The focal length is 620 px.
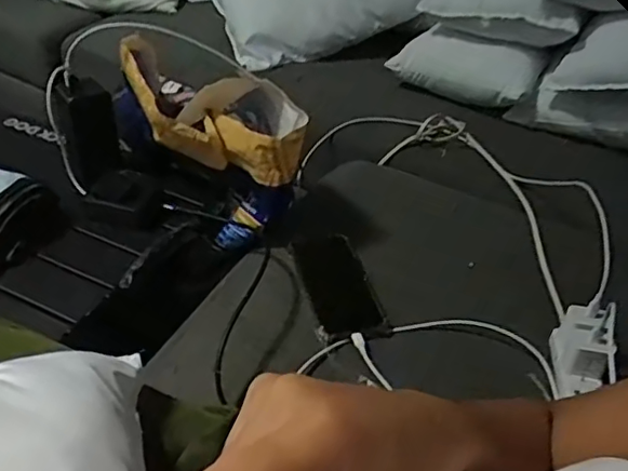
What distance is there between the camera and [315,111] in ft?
4.36

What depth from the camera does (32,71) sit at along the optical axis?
1.37 meters

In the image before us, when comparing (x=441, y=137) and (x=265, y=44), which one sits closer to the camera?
(x=441, y=137)

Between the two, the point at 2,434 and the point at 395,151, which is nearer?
the point at 2,434

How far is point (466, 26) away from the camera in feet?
3.38

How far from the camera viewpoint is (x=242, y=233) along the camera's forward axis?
30.90 inches

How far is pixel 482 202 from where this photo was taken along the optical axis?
933mm

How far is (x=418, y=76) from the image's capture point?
3.753 feet

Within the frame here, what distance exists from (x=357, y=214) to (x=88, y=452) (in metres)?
0.64

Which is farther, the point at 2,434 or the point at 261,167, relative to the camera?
the point at 261,167

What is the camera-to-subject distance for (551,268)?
872 mm

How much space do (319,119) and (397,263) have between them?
0.56 meters

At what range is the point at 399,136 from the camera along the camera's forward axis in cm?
106.7

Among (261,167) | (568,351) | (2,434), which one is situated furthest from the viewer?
(261,167)

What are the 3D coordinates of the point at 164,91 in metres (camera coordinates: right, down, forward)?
(-0.222, -0.215, 0.923)

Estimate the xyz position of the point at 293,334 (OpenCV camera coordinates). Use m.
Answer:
(-0.023, 0.111, 0.695)

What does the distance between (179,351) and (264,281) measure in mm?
146

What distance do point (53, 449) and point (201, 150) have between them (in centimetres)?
47.4

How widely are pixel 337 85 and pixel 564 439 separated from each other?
3.169ft

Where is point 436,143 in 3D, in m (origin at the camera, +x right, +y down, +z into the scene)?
(0.203, -0.153, 1.029)

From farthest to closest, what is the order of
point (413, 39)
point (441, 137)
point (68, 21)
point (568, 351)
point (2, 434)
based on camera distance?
point (68, 21) → point (413, 39) → point (441, 137) → point (568, 351) → point (2, 434)

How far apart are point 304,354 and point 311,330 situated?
31mm

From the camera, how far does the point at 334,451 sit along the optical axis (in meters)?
0.20
